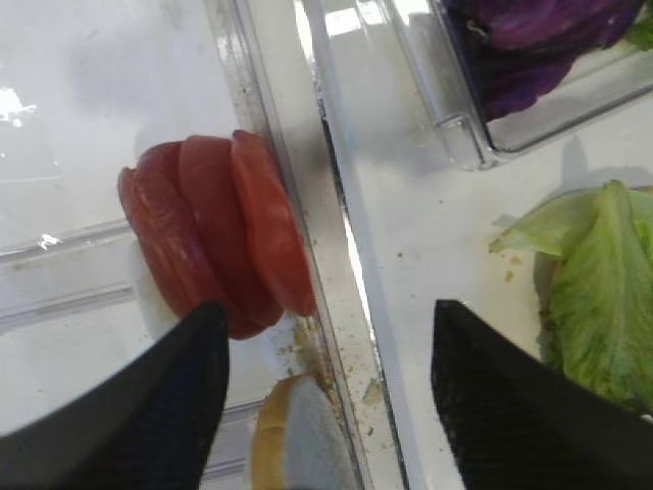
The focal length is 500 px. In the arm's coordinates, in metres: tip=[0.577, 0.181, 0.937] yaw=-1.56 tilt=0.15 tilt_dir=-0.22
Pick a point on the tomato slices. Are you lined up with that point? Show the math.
Tomato slices: at (219, 244)
Going straight down, the gripper lands at: (319, 230)
Error right in the image ≈ -0.035 m
Error up in the image ≈ 0.010 m, after correcting for the viewing angle (in raw pixels, the point is below the landing spot)
Image right, in the arm's axes = (cos(yaw), sin(yaw)) = (cos(-1.56), sin(-1.56)) = (0.011, -1.000)
Image up, in the arm's axes = (-sin(yaw), cos(yaw)) = (1.000, 0.011)
Move = error right · image right + error up · image up = -0.035 · (0.011, -1.000) + 0.010 · (1.000, 0.011) = (0.010, 0.035) m
Target = tip + move = (0.577, 0.181) + (0.010, 0.035) = (0.587, 0.216) m
Distance to move = √(0.010² + 0.035²) = 0.036 m
Lined up (within 0.02 m)? 0.036 ≥ 0.02, so no
